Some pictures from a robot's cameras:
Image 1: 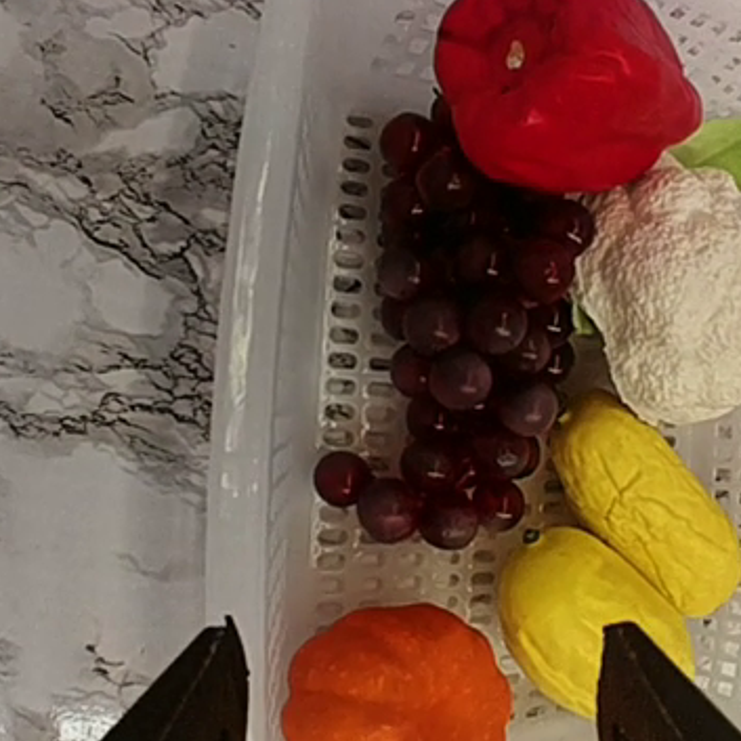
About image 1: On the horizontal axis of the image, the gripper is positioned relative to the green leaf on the left.
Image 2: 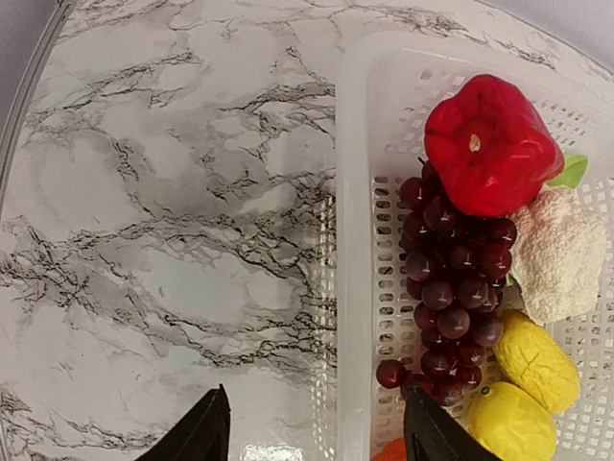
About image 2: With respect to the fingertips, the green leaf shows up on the right side of the frame.
